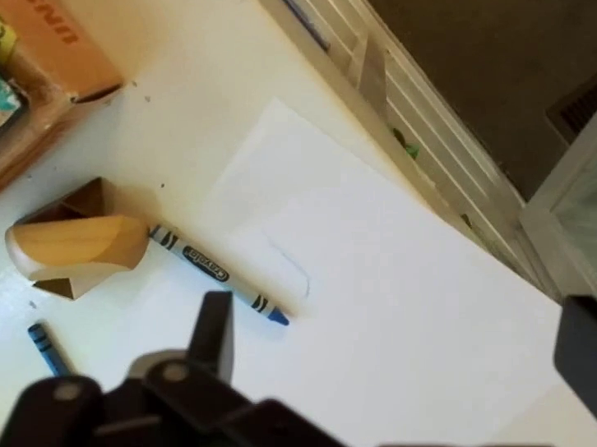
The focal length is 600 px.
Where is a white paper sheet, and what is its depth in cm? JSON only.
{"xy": [408, 360], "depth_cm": 33.9}
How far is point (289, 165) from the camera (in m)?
0.302
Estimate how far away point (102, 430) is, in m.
0.107
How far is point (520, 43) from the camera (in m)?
1.244
